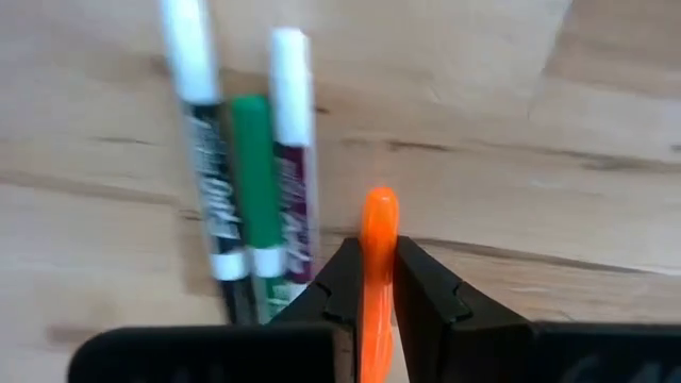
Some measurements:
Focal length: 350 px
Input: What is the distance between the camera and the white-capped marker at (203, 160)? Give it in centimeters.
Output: Roughly 9.9cm
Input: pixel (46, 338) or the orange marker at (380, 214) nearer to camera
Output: The orange marker at (380, 214)
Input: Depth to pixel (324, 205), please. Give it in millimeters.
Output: Roughly 112mm
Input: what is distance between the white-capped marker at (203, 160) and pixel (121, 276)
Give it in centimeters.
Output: Roughly 6.9cm
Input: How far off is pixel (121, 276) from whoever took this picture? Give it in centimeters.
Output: Roughly 13.1cm
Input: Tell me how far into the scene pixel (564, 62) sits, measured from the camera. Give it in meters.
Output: Roughly 0.088m
